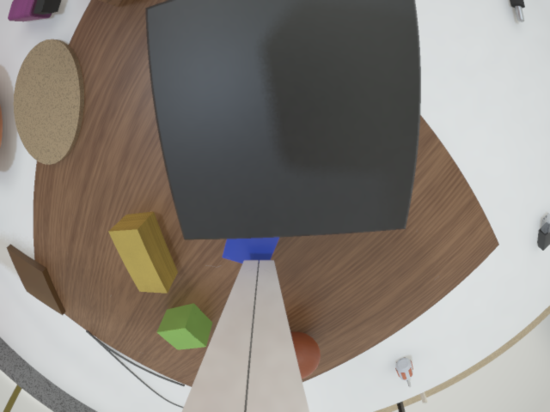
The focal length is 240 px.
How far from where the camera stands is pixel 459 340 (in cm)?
20.3

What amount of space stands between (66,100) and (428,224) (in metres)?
0.235

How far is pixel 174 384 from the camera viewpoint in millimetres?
265

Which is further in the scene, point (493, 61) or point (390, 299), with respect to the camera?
point (390, 299)

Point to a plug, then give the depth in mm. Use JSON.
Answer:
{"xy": [544, 233], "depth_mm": 124}

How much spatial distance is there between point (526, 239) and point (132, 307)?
36.7cm

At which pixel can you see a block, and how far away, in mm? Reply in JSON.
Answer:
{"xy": [286, 114], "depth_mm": 49}

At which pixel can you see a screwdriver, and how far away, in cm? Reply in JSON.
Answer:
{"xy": [405, 370], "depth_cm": 19.3}

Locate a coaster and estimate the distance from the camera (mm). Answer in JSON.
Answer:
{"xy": [49, 101], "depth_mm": 97}

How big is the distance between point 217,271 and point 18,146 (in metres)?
0.198

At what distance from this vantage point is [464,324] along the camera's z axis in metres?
0.187

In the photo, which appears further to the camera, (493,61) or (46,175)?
(46,175)

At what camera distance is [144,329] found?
19.4 centimetres

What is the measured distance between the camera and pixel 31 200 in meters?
0.136

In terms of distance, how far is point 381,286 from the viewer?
0.506ft

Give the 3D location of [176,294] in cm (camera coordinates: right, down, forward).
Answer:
(-7.4, 6.7, 16.5)

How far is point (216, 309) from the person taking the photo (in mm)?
169

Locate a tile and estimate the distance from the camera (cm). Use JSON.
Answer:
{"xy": [35, 279], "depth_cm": 17.2}

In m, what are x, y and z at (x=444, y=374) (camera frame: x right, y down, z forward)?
(0.271, 0.270, 0.254)

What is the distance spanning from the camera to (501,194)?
12.0 cm

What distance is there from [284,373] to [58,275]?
0.251 metres

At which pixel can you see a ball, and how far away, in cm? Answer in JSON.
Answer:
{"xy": [306, 353], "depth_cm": 14.9}
